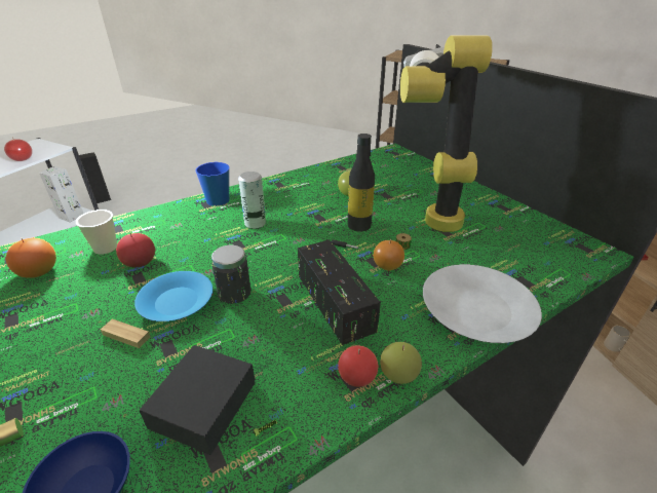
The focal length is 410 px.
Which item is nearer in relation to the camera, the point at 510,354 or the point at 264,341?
the point at 264,341

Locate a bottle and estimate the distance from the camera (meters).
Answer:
[361, 187], 0.928 meters

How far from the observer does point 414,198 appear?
113.7cm

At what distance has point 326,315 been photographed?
2.430 feet

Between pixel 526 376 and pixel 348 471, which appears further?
pixel 348 471

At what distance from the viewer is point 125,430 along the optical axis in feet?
1.883

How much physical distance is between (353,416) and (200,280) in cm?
41.1

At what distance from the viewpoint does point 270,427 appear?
0.579 metres

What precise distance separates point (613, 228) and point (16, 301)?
50.43 inches

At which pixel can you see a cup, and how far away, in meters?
(99, 233), 0.880 meters

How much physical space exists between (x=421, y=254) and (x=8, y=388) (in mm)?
792

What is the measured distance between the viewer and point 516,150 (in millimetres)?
1081

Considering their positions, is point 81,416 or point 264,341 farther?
point 264,341

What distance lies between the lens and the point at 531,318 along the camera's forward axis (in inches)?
28.84

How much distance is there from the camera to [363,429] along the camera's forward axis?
57.7cm

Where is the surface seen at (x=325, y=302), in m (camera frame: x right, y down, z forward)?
(-0.005, 0.100, 0.727)

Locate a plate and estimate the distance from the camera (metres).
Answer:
(481,303), 0.785 metres

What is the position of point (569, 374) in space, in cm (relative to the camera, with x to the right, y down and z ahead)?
(69.0, 36.6, 116.3)

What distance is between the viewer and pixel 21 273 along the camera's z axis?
81.0 centimetres

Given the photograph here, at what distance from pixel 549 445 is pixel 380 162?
121.9 cm
